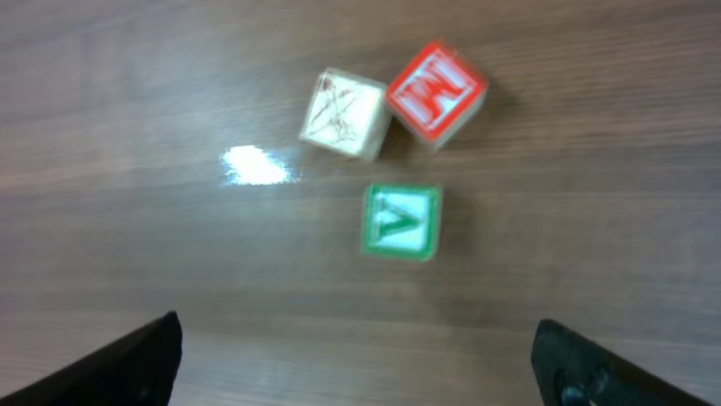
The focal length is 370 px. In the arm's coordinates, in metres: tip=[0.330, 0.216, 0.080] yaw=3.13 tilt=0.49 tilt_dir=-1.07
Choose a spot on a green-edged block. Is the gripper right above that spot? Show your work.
Green-edged block: pixel (401, 215)
Where the gripper would land: (403, 271)
Error right in the image: about 0.004 m
Error up in the image: about 0.029 m
Image right, in the arm's axes = (cos(yaw), sin(yaw)) = (cos(3.13), sin(3.13)) = (-1.000, 0.012)
Image up, in the arm's axes = (-sin(yaw), cos(yaw)) = (-0.012, -1.000)
Move = error right * image right + error up * image up = 0.004 * (-1.000, 0.012) + 0.029 * (-0.012, -1.000) = (-0.004, -0.029) m
Goal = tip + move = (0.330, 0.216) + (-0.004, -0.029) = (0.326, 0.187) m
Distance to move = sqrt((-0.004)^2 + (-0.029)^2) = 0.029 m
Lined up (within 0.02 m)? 0.029 >= 0.02, so no
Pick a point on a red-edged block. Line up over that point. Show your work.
Red-edged block: pixel (436, 91)
Where the gripper would land: (403, 271)
Error right in the image: about 0.018 m
Error up in the image: about 0.079 m
Image right, in the arm's axes = (cos(yaw), sin(yaw)) = (cos(3.13), sin(3.13)) = (-1.000, 0.012)
Image up, in the arm's axes = (-sin(yaw), cos(yaw)) = (-0.012, -1.000)
Move = error right * image right + error up * image up = 0.018 * (-1.000, 0.012) + 0.079 * (-0.012, -1.000) = (-0.019, -0.079) m
Goal = tip + move = (0.330, 0.216) + (-0.019, -0.079) = (0.311, 0.137) m
Distance to move = sqrt((-0.019)^2 + (-0.079)^2) = 0.081 m
Lined up already (within 0.02 m)? 0.081 >= 0.02, so no
